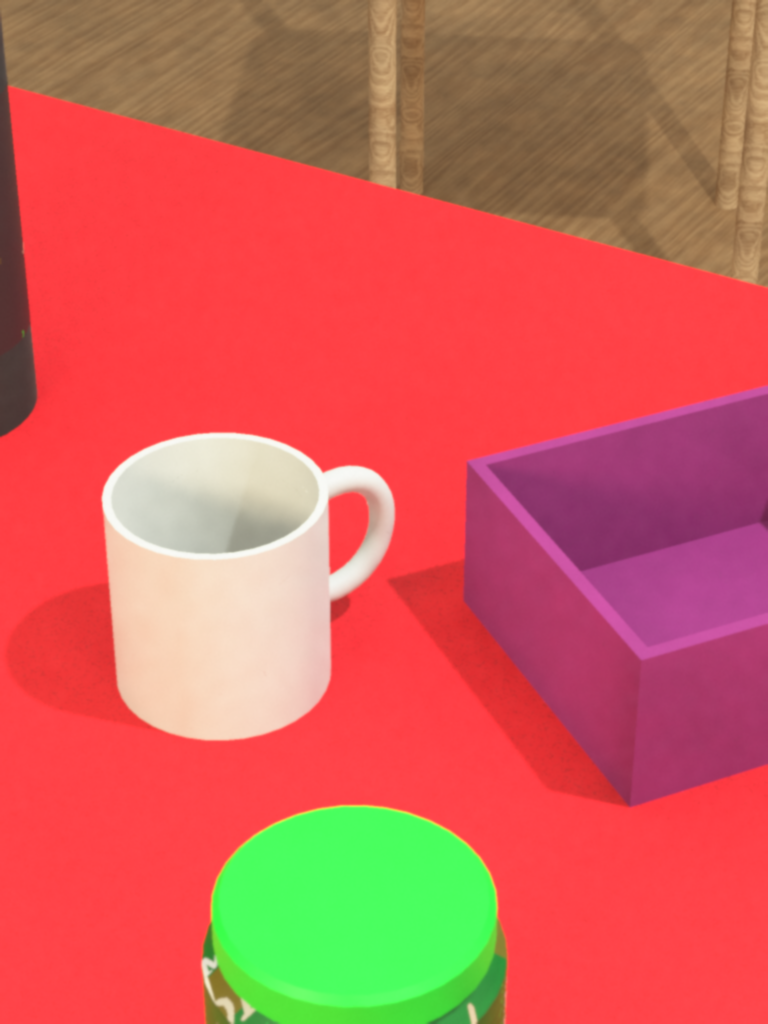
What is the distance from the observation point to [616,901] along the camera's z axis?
812 millimetres

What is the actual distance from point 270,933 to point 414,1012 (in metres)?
0.043

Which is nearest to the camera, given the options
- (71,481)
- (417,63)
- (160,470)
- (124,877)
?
(124,877)

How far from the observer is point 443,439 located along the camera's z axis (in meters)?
1.052

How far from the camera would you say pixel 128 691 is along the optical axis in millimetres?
893

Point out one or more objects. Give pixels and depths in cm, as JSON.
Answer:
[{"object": "mug", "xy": [229, 609], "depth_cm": 84.9}]

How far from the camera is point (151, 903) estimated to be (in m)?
0.811

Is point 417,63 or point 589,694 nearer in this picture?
point 589,694

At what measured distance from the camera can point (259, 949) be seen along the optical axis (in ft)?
1.981

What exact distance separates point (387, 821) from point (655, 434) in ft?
1.107

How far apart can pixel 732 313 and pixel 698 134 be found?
1928mm

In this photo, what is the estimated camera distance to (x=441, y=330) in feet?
3.712

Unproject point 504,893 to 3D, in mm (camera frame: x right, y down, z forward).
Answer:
(41, 131, 815)

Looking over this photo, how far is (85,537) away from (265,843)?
0.374 meters

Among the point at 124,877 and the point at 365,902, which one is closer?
the point at 365,902

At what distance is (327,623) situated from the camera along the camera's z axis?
89.4cm

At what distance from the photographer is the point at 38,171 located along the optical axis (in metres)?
1.271

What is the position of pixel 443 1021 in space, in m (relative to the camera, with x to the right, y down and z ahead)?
(0.015, 0.130, 0.605)
